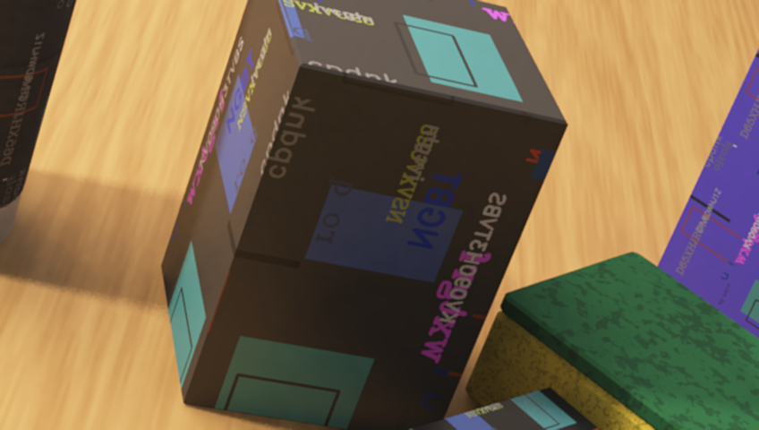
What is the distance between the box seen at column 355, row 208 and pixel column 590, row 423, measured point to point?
9.7 centimeters

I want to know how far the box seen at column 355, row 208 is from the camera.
53.6 centimeters

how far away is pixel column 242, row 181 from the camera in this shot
54.3 centimeters

